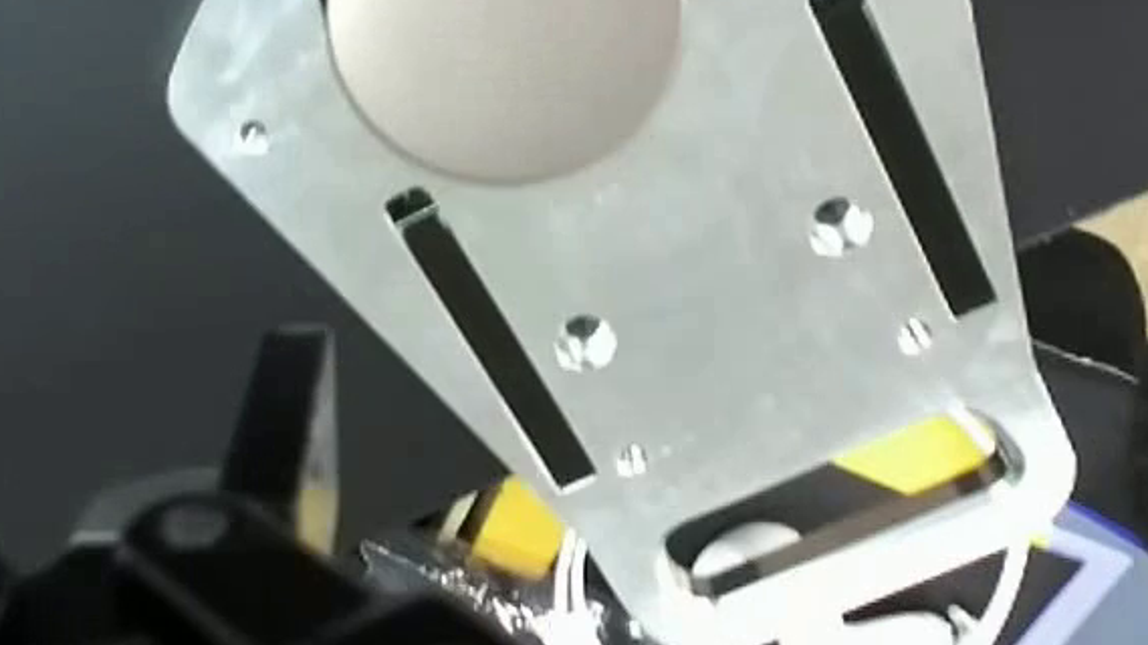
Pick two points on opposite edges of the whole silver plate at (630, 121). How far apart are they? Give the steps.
Real size ≈ 17.4 cm
Endpoints: (249, 201), (974, 50)
Size in pixels = √((974 − 249)² + (201 − 50)²) = 741 px
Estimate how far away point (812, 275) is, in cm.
36.9
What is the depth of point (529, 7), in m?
0.22
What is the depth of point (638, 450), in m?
0.40
